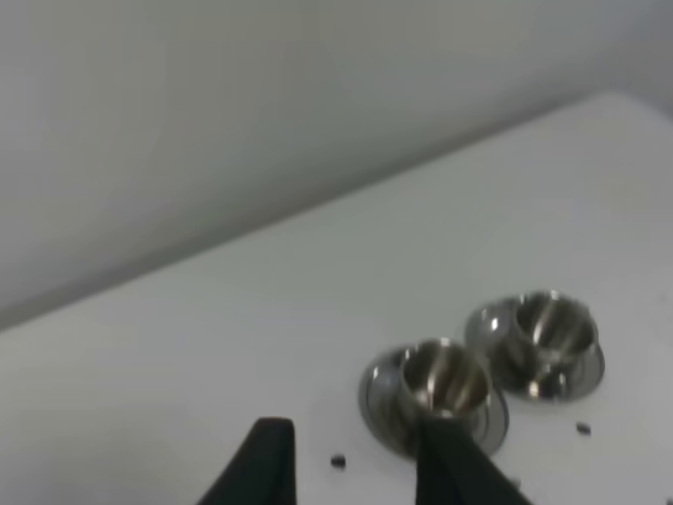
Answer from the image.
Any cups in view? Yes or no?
yes
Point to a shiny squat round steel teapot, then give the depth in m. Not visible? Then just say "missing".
missing
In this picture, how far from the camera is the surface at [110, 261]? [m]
0.613 m
